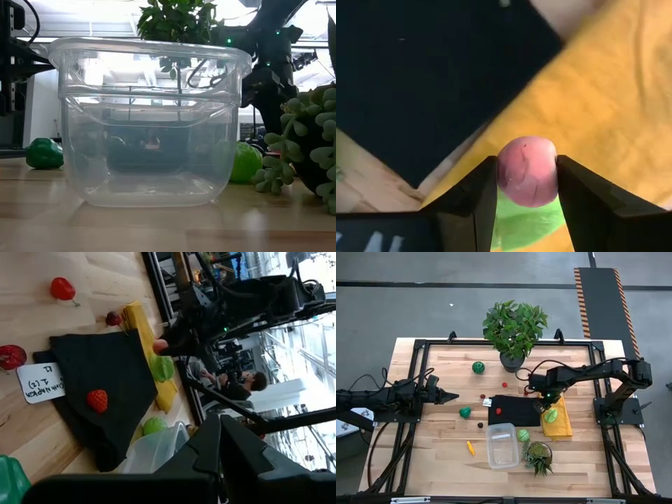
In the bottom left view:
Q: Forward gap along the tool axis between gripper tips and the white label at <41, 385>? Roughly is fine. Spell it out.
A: Eleven centimetres
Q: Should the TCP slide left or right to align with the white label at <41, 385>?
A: Left
